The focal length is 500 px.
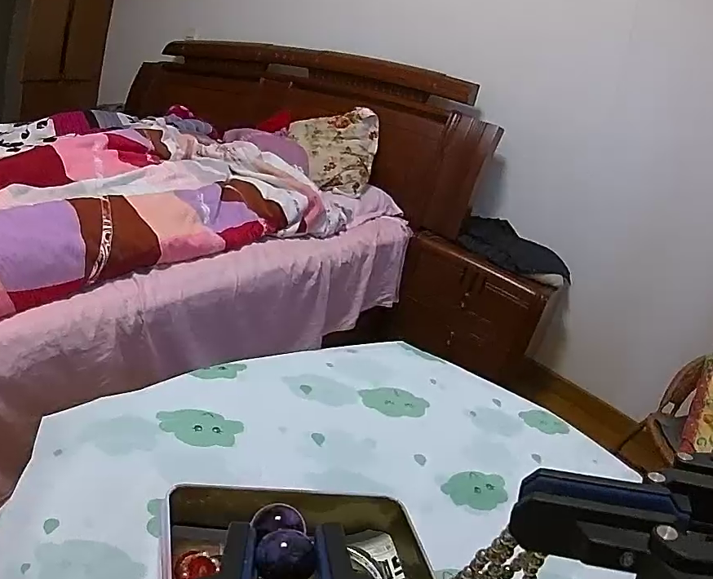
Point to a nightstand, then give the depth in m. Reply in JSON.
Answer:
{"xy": [480, 302], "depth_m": 1.704}

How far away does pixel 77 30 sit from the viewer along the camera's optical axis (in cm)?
270.8

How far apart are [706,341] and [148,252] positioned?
6.374 feet

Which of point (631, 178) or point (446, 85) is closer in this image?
point (631, 178)

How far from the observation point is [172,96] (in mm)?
2442

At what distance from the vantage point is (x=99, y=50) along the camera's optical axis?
9.701 ft

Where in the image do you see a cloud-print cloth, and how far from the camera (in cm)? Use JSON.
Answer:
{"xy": [275, 417], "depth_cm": 40.3}

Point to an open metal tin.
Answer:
(303, 501)

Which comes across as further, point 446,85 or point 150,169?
point 446,85

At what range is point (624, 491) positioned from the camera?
134mm

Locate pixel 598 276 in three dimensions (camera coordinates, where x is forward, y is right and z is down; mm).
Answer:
(1845, 961, -96)

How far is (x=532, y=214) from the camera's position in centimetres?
193.7

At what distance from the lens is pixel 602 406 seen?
6.225 feet

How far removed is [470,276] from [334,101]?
930 millimetres

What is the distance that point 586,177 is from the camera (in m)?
1.794

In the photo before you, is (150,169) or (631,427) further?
(631,427)

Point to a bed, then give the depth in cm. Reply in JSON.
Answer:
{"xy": [29, 271], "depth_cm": 71.7}

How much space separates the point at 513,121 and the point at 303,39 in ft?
3.555

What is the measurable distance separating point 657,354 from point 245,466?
6.312 ft

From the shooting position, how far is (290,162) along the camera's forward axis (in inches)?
67.53

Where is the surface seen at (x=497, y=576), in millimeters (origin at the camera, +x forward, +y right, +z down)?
(144, 51, 92)
